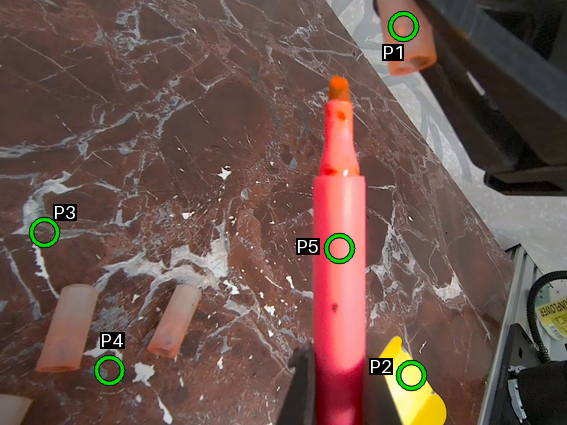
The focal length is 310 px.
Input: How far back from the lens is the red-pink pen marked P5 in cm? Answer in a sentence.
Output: Looking through the camera, the red-pink pen marked P5 is about 8 centimeters away.
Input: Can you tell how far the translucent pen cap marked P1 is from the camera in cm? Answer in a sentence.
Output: From the viewpoint of this photo, the translucent pen cap marked P1 is 9 centimeters away.
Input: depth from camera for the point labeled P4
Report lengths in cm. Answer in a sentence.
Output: The point labeled P4 is at a depth of 18 centimeters.
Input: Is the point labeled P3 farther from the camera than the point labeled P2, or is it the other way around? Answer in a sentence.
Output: Of the point labeled P3 and the point labeled P2, the one farther from the camera is the point labeled P2.
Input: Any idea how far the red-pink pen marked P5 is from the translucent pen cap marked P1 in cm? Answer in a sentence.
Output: The Euclidean distance from the red-pink pen marked P5 to the translucent pen cap marked P1 measures 7 centimeters.
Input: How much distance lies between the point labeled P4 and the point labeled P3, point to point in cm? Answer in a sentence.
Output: The distance separating the point labeled P4 and the point labeled P3 is roughly 8 centimeters.
